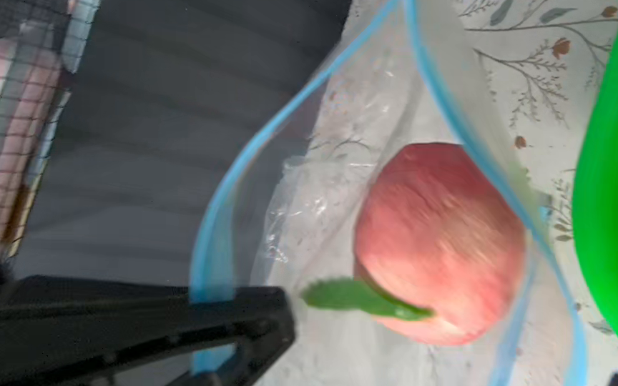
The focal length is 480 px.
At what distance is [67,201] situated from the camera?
0.585m

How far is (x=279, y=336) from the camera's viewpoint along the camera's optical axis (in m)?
0.146

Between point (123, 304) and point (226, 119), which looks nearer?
point (123, 304)

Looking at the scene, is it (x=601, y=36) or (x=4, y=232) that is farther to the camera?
(x=4, y=232)

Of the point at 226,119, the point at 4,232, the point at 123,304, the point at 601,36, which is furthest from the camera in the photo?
the point at 226,119

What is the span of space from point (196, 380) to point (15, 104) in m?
0.356

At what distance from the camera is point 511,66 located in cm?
36.3

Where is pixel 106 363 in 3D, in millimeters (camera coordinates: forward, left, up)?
(140, 47, -38)

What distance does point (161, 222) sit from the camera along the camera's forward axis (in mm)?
635

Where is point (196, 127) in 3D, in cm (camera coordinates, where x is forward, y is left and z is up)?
(62.1, 12.8, 7.8)

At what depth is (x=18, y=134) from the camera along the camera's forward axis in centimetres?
40.4

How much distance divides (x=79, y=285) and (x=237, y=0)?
50.6 cm

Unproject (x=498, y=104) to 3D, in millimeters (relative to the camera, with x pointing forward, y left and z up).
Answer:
(371, -157, 69)

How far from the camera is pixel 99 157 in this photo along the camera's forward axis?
586mm

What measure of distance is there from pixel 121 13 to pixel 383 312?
510 mm

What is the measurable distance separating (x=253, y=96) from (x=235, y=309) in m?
0.519

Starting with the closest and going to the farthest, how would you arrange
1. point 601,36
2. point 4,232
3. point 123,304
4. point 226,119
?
1. point 123,304
2. point 601,36
3. point 4,232
4. point 226,119

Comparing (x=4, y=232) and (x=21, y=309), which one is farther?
(x=4, y=232)

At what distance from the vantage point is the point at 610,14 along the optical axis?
0.292m

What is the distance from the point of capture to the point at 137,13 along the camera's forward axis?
1.840 ft

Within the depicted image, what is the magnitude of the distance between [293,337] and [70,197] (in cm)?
49.8

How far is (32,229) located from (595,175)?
55.5 cm

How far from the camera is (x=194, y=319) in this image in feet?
0.466
